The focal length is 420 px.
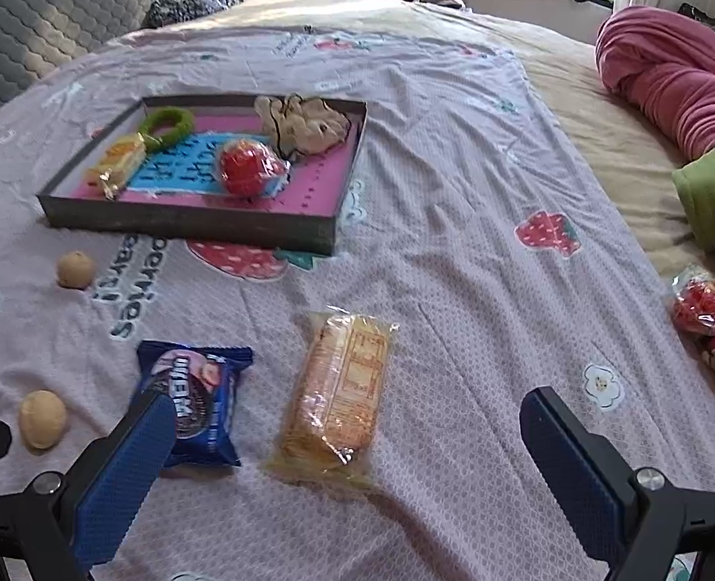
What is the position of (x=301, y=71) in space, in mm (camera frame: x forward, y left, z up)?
(573, 86, 337)

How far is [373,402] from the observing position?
0.656ft

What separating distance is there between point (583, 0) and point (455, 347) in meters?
2.972

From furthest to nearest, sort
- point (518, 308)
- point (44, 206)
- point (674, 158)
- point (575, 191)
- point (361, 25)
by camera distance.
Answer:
1. point (361, 25)
2. point (674, 158)
3. point (575, 191)
4. point (44, 206)
5. point (518, 308)

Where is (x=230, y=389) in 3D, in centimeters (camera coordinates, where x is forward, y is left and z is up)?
(20.2, 6.5, -5.1)

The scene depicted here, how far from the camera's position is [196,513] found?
169mm

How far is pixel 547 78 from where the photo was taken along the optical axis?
28.57 inches

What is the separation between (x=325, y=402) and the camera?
19.3 cm

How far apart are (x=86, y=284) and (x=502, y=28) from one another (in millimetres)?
1434

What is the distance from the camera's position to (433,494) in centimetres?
18.4

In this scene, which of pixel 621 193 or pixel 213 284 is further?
pixel 621 193

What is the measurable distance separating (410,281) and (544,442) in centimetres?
20.2

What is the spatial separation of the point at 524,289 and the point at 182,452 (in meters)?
0.246

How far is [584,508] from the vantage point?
0.072 metres

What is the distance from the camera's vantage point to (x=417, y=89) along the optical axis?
1.772 ft

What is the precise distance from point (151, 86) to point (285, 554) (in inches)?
25.79

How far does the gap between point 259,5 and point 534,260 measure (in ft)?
4.618

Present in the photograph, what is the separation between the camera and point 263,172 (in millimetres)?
326

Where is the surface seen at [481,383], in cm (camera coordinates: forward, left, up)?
(23.1, -7.2, -5.4)

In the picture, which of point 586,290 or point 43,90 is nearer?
point 586,290

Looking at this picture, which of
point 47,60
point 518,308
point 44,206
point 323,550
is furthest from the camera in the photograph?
point 47,60

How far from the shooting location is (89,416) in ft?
0.634

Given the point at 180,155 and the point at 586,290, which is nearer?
the point at 586,290
